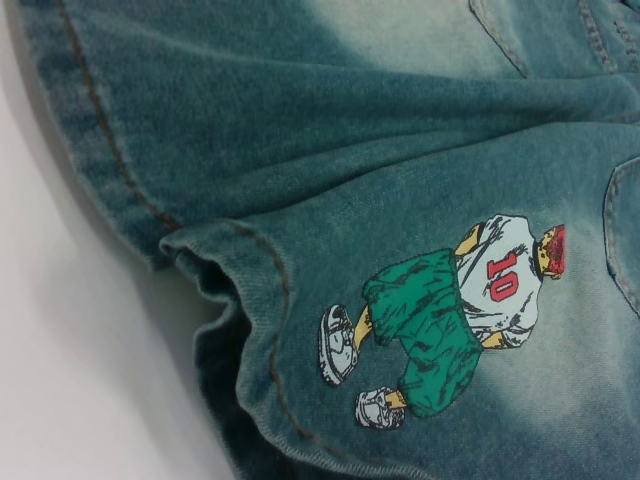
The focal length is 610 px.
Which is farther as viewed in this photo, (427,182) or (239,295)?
(427,182)

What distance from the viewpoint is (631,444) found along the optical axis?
27.3 centimetres

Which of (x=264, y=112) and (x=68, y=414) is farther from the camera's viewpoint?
(x=264, y=112)

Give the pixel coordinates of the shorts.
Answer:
(225, 301)

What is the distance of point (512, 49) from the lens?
1.146 feet

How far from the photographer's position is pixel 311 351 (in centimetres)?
19.0

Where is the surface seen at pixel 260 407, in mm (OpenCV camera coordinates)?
(-15, 47, 175)

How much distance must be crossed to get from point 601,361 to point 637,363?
35 mm

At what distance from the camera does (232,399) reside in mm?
182

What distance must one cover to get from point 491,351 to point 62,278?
6.60 inches

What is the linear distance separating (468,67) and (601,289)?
13.3 cm

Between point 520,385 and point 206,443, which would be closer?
point 206,443

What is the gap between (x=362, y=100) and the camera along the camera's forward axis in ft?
0.785

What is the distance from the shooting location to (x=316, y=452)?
18.4 centimetres

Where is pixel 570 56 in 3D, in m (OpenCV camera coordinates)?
(0.164, -0.120, 0.393)

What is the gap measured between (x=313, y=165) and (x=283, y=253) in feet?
0.154

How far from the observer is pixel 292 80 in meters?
0.217

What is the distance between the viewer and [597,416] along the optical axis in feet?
0.889
